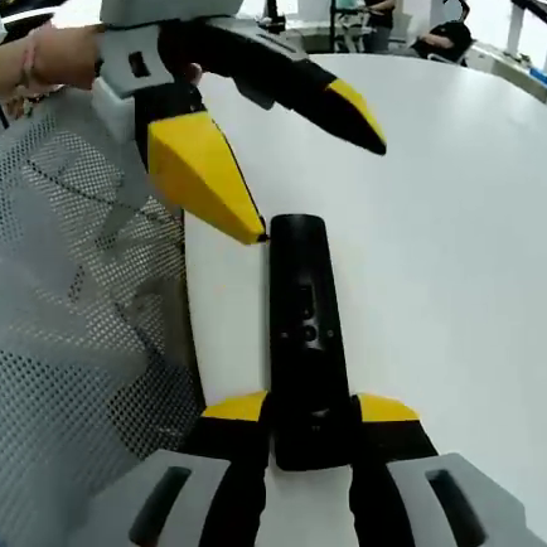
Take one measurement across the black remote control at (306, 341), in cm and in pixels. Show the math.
Actual span ≈ 3.5 cm
Endpoints: (269, 343), (341, 341)
Span in the image = √((341 - 269)² + (343 - 341)²) = 72 px
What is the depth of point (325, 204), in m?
0.203
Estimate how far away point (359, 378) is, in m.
0.131
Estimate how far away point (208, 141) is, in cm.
7.1
